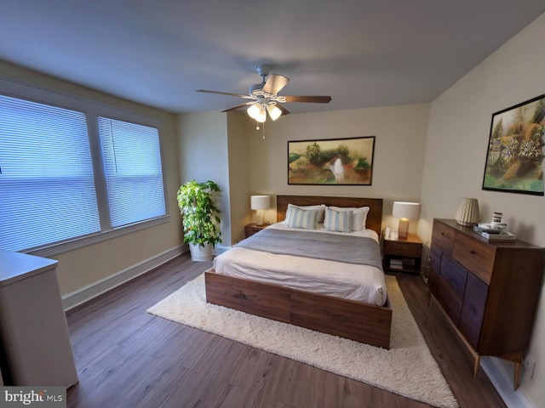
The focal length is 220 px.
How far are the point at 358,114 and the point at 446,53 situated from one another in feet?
5.71

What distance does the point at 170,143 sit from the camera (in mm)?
3867

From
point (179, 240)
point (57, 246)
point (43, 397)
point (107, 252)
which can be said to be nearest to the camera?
point (43, 397)

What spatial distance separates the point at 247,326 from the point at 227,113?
10.5ft

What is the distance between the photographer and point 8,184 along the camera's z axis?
6.68ft

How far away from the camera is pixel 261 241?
287 centimetres

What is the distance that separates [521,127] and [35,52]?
3936 millimetres

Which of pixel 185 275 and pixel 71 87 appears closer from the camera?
pixel 71 87

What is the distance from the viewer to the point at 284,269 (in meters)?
2.17

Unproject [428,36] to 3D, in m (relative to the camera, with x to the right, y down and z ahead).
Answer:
(1.19, -1.28, 1.64)

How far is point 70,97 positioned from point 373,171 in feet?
14.0

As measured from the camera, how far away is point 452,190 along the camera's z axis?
8.32ft

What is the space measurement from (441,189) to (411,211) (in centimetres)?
50

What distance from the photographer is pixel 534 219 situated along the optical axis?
146 cm

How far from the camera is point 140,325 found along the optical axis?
87.1 inches

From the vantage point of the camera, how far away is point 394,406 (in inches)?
56.6

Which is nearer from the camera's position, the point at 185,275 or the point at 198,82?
the point at 198,82

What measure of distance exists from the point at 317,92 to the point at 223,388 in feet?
10.5

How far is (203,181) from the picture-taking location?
396cm

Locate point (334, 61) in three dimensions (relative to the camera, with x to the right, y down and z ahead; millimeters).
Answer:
(578, -1336, 2018)

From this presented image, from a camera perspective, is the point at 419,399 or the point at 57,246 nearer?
the point at 419,399

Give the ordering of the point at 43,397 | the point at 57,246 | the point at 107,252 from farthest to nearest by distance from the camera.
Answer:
the point at 107,252 → the point at 57,246 → the point at 43,397

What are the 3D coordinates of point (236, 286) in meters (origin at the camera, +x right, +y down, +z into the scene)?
(-0.39, 0.90, 2.35)
